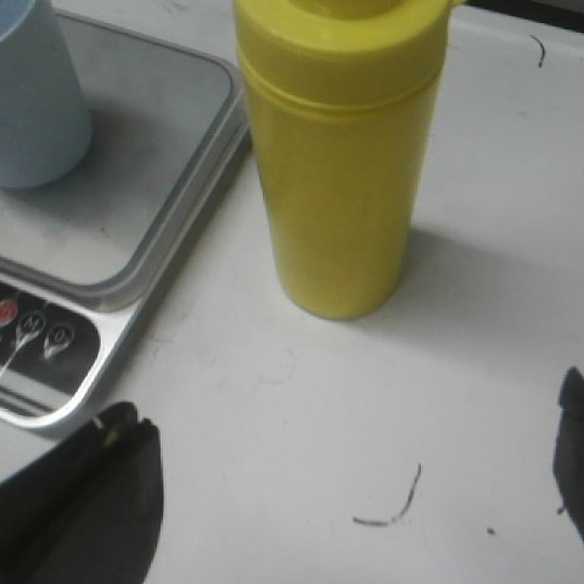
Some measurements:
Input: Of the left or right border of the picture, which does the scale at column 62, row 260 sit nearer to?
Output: left
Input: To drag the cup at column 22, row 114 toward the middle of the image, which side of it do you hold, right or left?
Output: right
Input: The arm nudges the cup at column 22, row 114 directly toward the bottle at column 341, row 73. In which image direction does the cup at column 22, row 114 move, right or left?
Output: right
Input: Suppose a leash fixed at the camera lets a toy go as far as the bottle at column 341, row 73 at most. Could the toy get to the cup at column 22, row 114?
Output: no
